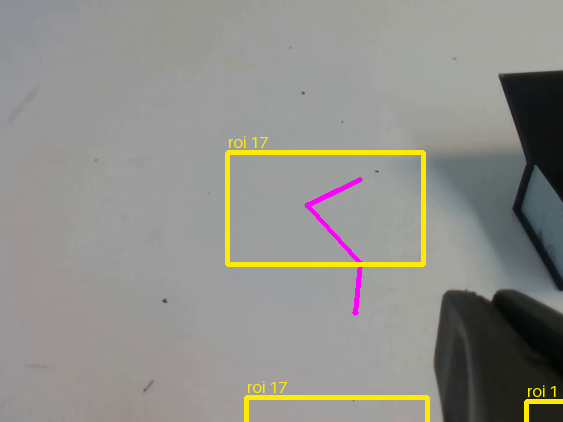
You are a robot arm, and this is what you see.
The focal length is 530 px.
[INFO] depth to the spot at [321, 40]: 0.497 meters
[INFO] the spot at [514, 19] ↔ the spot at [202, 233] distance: 0.364 meters
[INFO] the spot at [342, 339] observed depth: 0.265 meters
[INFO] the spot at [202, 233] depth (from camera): 0.330 meters
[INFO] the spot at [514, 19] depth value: 0.492 meters
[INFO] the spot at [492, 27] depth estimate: 0.485 meters
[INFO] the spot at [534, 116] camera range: 0.296 meters
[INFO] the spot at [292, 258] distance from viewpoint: 0.309 meters
